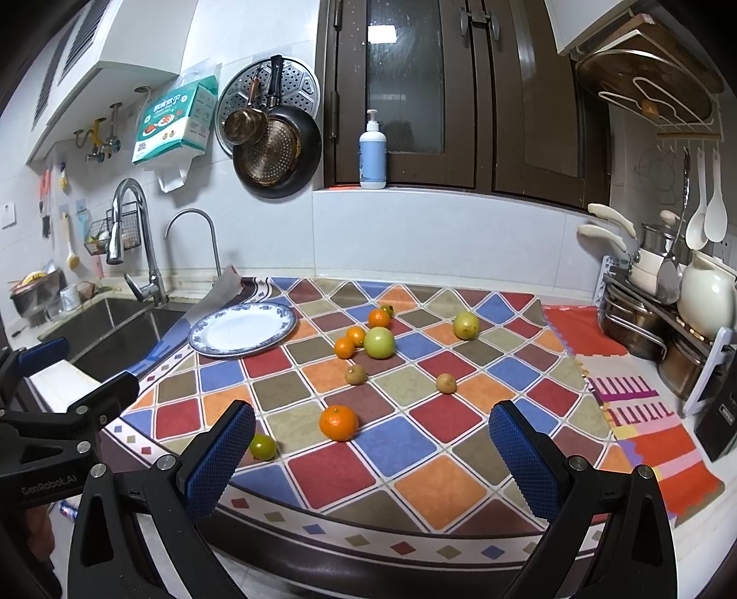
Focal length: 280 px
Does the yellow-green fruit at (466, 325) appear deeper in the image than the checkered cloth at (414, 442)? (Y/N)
Y
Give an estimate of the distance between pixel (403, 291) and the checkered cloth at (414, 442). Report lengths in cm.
37.1 centimetres
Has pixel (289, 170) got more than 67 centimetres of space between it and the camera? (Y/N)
N
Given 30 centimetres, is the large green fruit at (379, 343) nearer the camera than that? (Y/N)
N
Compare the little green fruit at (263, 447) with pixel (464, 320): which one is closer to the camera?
the little green fruit at (263, 447)
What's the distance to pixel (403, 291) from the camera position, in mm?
600 millimetres
